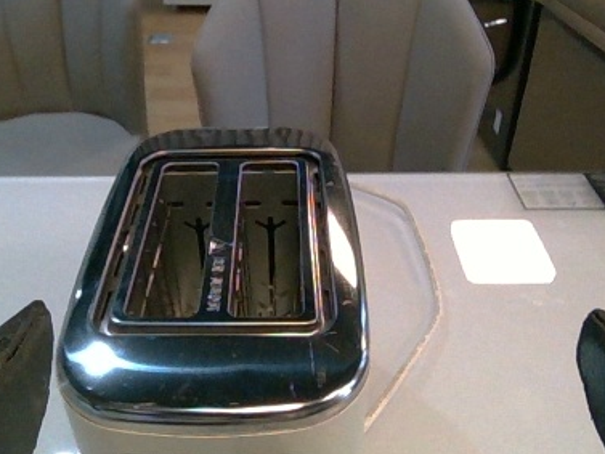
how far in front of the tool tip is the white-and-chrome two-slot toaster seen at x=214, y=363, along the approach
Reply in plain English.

For the fingertips to be even with the white-and-chrome two-slot toaster seen at x=214, y=363, the arm must advance 5 inches.

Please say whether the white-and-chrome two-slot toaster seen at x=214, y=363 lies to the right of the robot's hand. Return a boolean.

false

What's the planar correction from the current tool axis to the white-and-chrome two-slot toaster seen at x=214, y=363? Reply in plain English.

To center the white-and-chrome two-slot toaster seen at x=214, y=363 on the tool axis, the gripper moves 1 inch left and 6 inches down.

